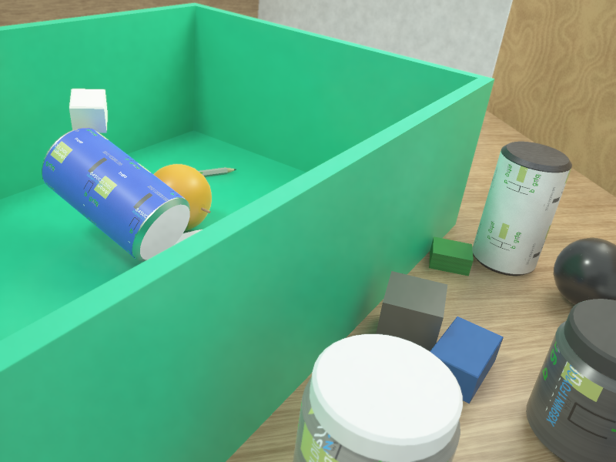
- The can at [115, 193] or the jar at [379, 404]: which one is farther away from the camera? Use a full sentence.
- Comparing how far the can at [115, 193] and the jar at [379, 404] are from the camera, the farther is the can.
- Which lies at a shorter distance from the camera: the point at [225, 457] or the point at [440, 187]? Use a full sentence.
- Out of the point at [225, 457] and the point at [440, 187], closest to the camera is the point at [225, 457].
- Taking 1.5 m as the threshold, is the point at [65, 51] beyond it from the camera? Write 1 for yes and 0 for no.
- 0
